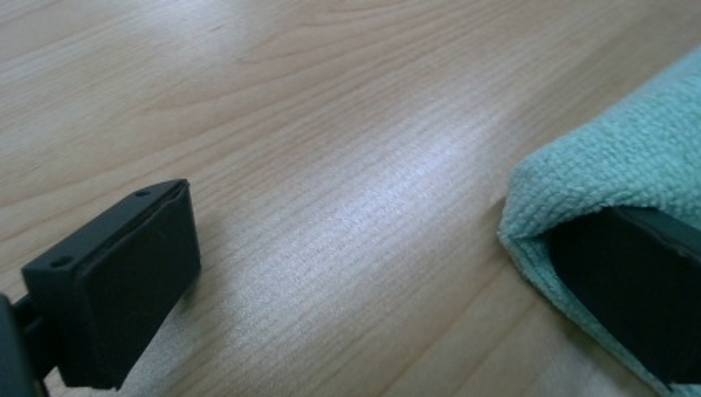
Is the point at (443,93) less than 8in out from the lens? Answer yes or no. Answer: Yes
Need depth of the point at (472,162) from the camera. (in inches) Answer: About 4.3in
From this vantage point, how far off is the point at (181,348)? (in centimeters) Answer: About 8.7cm
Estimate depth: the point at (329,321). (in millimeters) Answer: About 90mm
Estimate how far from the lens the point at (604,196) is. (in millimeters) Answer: About 69mm
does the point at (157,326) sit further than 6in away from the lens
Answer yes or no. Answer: No
